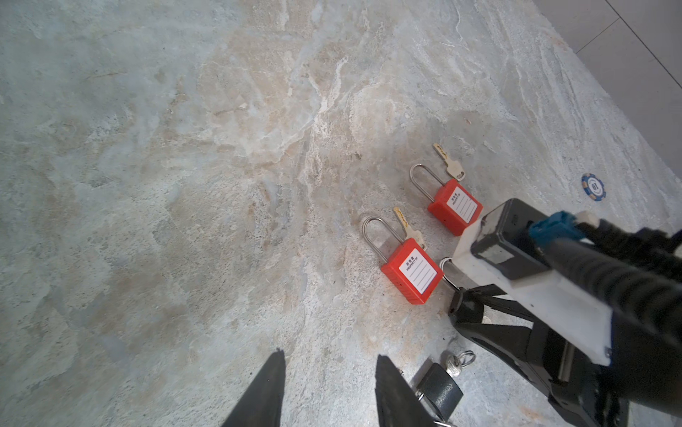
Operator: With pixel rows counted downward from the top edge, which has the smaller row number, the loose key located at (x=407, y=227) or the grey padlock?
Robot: the loose key
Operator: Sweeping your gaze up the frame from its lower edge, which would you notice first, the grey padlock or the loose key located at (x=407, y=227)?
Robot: the grey padlock
